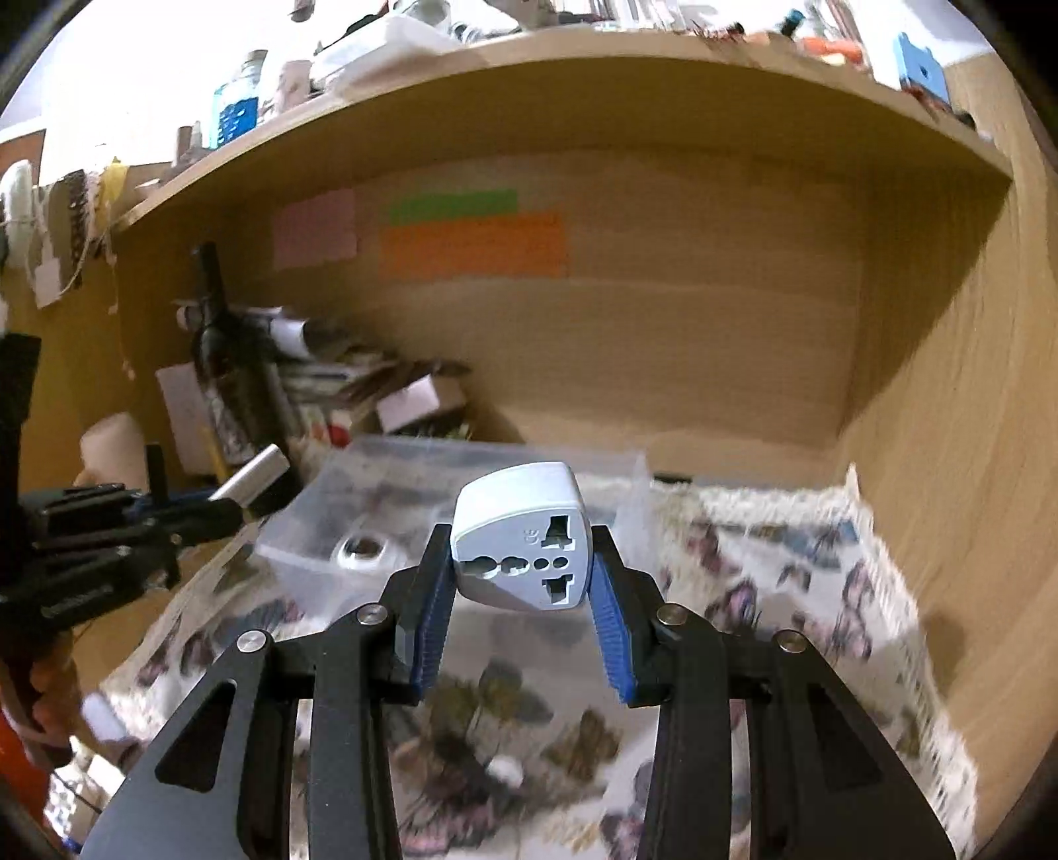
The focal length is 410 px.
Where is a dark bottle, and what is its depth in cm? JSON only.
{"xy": [225, 350], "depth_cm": 30.1}
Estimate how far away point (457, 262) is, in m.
0.387
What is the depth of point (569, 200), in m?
0.331
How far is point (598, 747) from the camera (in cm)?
17.6
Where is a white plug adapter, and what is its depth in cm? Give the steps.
Pixel: (520, 524)
Endpoints: (451, 545), (590, 532)
Size in pixels = √((590 - 451)² + (545 - 532)²) = 140 px
Real size ≈ 3.6 cm
Depth = focal length × real size / size in pixels = 410 × 3.6 / 140 = 10.5 cm
